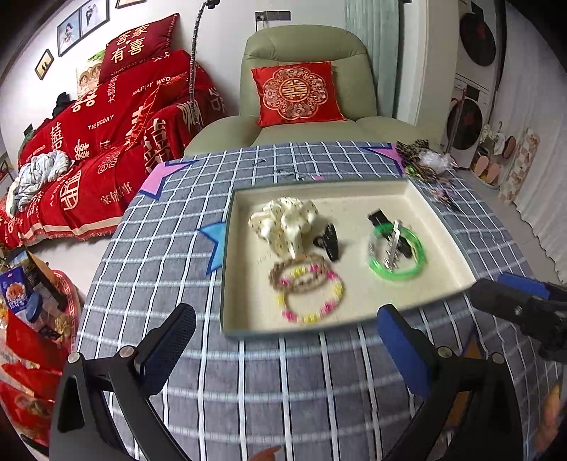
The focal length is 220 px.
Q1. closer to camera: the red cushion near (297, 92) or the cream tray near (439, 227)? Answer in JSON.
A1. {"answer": "cream tray"}

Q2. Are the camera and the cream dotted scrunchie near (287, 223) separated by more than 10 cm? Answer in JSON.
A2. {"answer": true}

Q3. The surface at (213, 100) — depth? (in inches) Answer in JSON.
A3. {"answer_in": 47.4}

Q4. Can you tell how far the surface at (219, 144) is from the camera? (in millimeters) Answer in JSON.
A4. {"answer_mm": 676}

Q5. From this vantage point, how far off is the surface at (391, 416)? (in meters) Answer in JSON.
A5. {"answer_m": 0.134}

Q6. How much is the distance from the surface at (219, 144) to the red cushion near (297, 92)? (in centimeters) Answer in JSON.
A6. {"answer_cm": 50.1}

